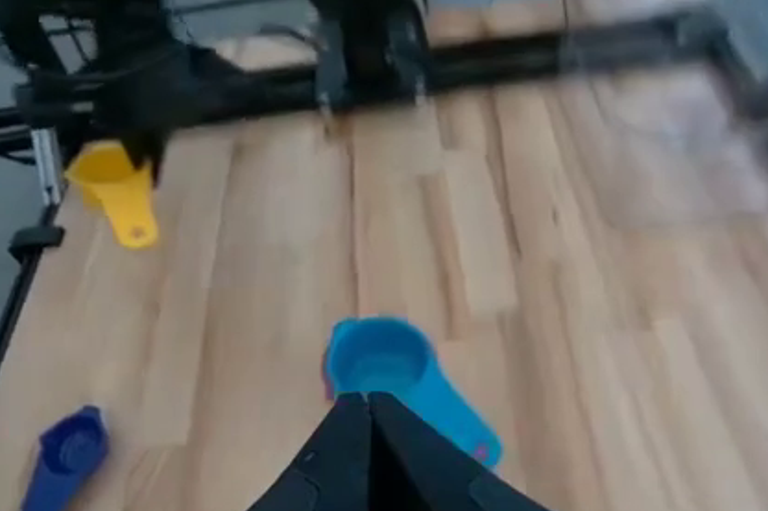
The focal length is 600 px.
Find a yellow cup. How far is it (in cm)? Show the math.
Location: (113, 185)
Edges: (100, 209), (151, 170)
Size in the image = sqrt((151 - 100)^2 + (209 - 170)^2) = 64 px
Actual size ≈ 5.6 cm
Distance from the camera = focal length * actual size / size in the image = 600 * 5.6 / 64 = 52.5 cm
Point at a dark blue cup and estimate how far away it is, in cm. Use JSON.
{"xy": [61, 462], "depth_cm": 47.1}
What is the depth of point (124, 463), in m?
0.48
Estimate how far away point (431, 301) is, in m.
0.52
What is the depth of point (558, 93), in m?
0.65
